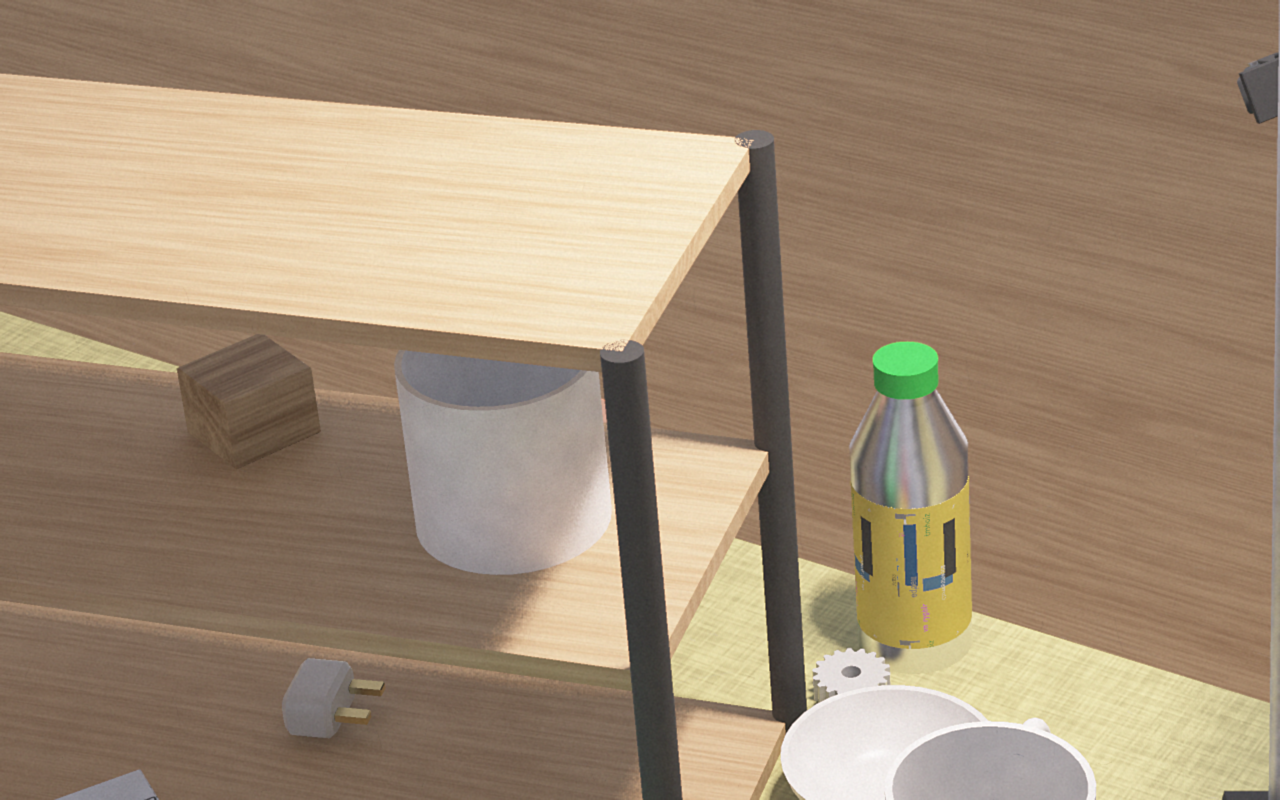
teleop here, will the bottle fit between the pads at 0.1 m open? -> Yes.
